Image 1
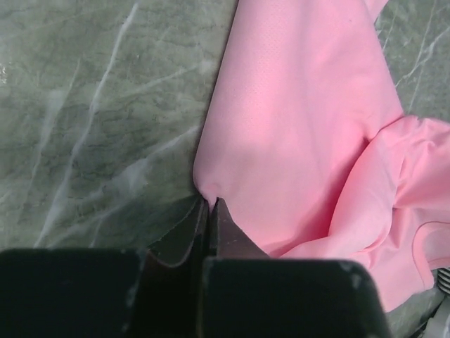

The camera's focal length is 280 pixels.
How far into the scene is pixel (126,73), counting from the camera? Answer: ~11.9 centimetres
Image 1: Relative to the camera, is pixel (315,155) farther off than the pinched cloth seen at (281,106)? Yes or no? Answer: yes
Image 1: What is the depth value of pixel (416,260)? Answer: ~29.8 centimetres
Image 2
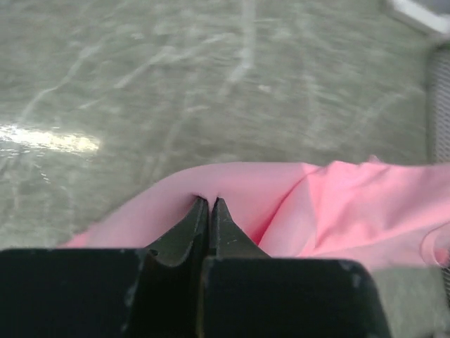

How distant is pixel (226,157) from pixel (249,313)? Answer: ~33.5 centimetres
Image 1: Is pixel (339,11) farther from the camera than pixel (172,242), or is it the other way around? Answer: pixel (339,11)
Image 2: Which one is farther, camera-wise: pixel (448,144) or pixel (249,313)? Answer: pixel (448,144)
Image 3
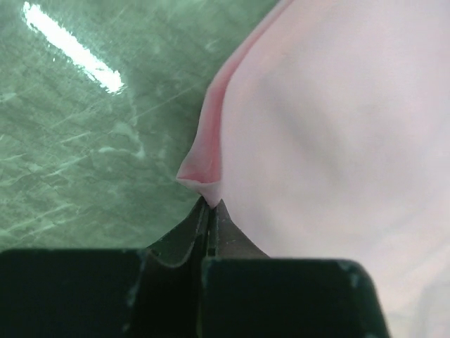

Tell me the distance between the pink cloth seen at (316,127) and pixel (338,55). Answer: ~4.2 centimetres
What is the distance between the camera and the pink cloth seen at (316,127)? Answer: ~17.0 centimetres
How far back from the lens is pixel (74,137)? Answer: ~14.6 centimetres
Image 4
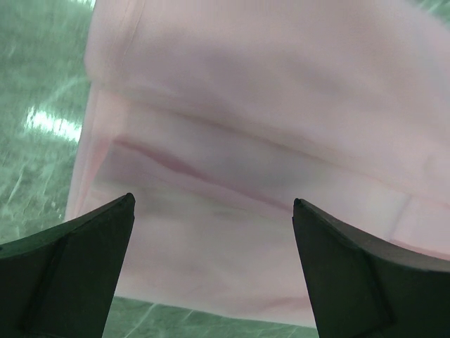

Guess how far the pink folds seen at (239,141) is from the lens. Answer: ~17.6 centimetres
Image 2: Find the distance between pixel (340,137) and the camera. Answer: ~45.2 centimetres
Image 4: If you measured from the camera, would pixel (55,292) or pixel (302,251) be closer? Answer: pixel (55,292)
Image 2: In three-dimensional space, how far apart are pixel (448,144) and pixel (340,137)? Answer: ~25.0 centimetres
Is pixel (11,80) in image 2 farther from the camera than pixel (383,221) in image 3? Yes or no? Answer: yes
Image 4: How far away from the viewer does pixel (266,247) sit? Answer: ~21.2 centimetres
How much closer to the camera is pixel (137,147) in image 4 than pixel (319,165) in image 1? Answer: 3.3 centimetres
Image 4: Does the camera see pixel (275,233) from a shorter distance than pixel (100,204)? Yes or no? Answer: no
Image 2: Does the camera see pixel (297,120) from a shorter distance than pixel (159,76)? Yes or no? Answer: no
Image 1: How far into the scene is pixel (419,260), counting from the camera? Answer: ~29.8 centimetres
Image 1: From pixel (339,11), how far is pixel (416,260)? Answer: ~27.2 centimetres
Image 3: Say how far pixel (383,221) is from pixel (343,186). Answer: ~5.8 centimetres
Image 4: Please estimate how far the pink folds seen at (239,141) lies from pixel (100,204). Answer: ~9.7 centimetres
